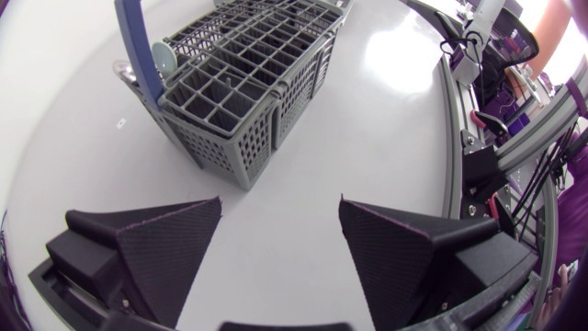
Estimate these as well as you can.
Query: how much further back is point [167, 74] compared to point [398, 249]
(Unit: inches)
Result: The gap is 3.9 inches.
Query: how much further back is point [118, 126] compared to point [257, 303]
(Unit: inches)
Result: The gap is 3.4 inches.
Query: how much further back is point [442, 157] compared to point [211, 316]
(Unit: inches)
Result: The gap is 4.4 inches.
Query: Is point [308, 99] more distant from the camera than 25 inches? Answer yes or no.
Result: No.
